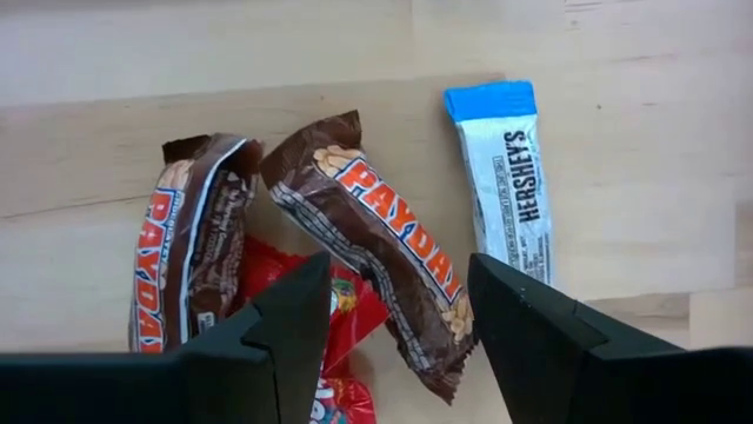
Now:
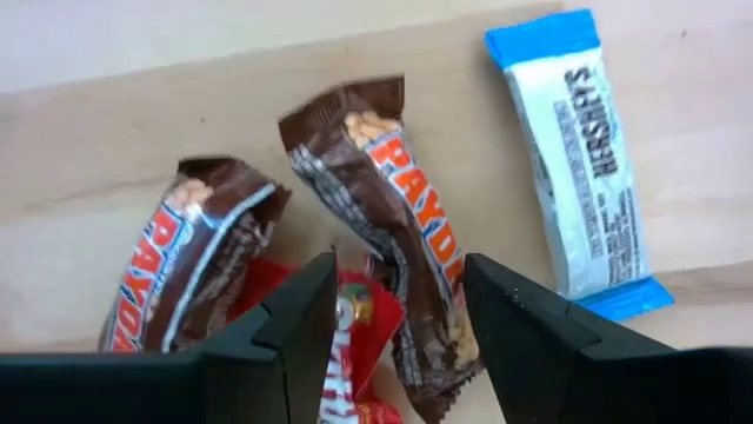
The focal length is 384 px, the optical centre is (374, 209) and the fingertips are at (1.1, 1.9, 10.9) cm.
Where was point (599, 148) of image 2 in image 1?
[526, 198]
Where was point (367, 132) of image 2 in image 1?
[335, 163]
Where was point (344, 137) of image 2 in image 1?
[315, 170]
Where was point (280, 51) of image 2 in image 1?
[261, 91]
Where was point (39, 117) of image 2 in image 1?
[30, 131]
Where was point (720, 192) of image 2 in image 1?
[621, 239]
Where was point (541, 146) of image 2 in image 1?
[480, 190]
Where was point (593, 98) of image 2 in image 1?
[525, 156]
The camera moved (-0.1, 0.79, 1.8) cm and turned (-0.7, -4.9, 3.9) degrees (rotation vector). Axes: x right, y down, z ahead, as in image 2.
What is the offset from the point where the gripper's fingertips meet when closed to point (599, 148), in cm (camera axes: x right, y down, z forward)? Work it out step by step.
In image 1: (526, 198)
Lens distortion: small
Corrected for the turn = (526, 198) rotated by (0.7, 4.9, -3.9) degrees = (564, 181)
Shift in x = 564 − 599 = -35 px
Pixels from centre = 564 − 374 = 190 px
Depth = (focal length × move right − pixels from centre × move ahead) / shift = (384 × (-0.1) − 190 × 1.8) / (-35) = (-38.4 − 342) / (-35) = -380.4 / (-35) = 10.9 cm
Right of the camera = (x − centre x) × depth / focal length = (599 − 374) × 10.9 / 384 = 6.4 cm
Down from the camera = (y − centre y) × depth / focal length = (148 − 209) × 10.9 / 384 = -1.7 cm
From the fingertips = (right, down, depth) − fingertips = (6.4, -1.7, 10.9) − (1.1, 1.9, 10.9) = (5.3, -3.6, 0.0) cm
Between the fingers? no
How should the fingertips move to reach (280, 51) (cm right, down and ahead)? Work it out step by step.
In image 1: (261, 91)
Lens distortion: small
Corrected for the turn = (261, 91) rotated by (0.7, 4.9, -3.9) degrees = (288, 95)
Shift in y = 95 − 51 = 44 px
Pixels from centre = 95 − 209 = -114 px
Depth = (focal length × move down − pixels from centre × move ahead) / shift = (384 × 0.79 − (-114) × 1.8) / 44 = (303.36 − (-205.2)) / 44 = 508.56 / 44 = 11.6 cm
Right of the camera = (x − centre x) × depth / focal length = (280 − 374) × 11.6 / 384 = -2.8 cm
Down from the camera = (y − centre y) × depth / focal length = (51 − 209) × 11.6 / 384 = -4.8 cm
From the fingertips = (right, down, depth) − fingertips = (-2.8, -4.8, 11.6) − (1.1, 1.9, 10.9) = (-3.9, -6.7, 0.7) cm
Between the fingers? no
